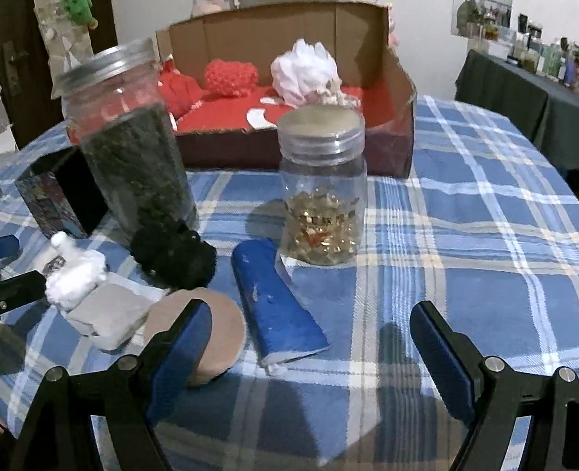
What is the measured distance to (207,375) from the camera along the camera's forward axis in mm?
112

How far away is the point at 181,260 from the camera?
140 millimetres

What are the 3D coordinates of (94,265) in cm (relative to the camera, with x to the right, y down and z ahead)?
(-12.5, 2.0, 15.1)

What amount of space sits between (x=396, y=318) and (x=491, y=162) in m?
0.205

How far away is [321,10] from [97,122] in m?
0.367

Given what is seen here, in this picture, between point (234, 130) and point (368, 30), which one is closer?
point (234, 130)

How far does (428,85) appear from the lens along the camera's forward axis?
1.067m

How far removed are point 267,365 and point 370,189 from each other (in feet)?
0.467

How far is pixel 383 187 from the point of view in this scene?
205 mm

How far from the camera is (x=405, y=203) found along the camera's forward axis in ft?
0.622

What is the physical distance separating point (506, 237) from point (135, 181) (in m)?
0.235

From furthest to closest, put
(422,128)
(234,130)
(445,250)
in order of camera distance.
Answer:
(422,128)
(234,130)
(445,250)

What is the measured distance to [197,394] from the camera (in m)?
0.110

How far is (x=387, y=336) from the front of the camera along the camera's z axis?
124mm

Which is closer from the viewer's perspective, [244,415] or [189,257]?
[244,415]

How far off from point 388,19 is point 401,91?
185mm

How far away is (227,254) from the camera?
0.171 metres

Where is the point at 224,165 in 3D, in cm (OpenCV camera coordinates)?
(-5.6, -6.0, 23.6)

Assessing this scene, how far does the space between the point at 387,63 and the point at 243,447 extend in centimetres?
38.6

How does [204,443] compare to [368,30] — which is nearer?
[204,443]

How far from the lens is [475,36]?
32.08 inches

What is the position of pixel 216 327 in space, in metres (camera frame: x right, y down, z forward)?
(-0.035, 0.044, 0.129)

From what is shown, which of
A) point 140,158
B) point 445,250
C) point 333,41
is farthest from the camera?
point 333,41
